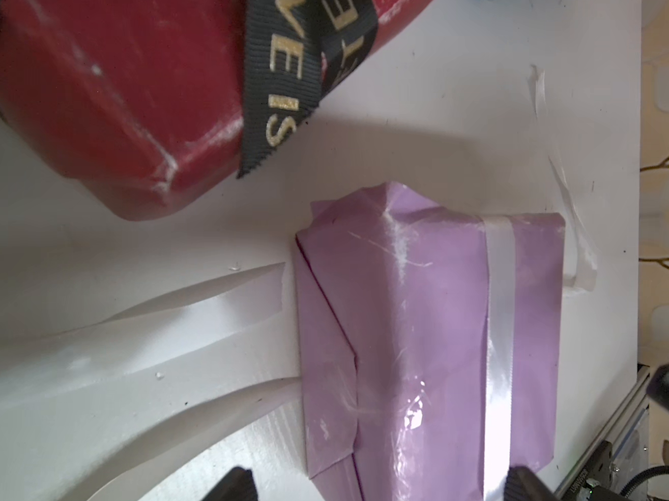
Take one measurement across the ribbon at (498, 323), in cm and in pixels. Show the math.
Real size ≈ 12.8 cm
Edges: (498, 216), (499, 492)
Size in the image = sqrt((499 - 498)^2 + (492 - 216)^2) = 276 px
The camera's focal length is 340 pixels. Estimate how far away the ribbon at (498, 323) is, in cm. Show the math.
Depth = focal length * real size / size in the image = 340 * 12.8 / 276 = 15.8 cm
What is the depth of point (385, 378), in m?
0.128
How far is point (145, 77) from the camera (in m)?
0.070
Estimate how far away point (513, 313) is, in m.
0.166
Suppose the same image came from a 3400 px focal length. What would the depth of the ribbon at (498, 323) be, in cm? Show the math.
Depth = focal length * real size / size in the image = 3400 * 12.8 / 276 = 157.7 cm
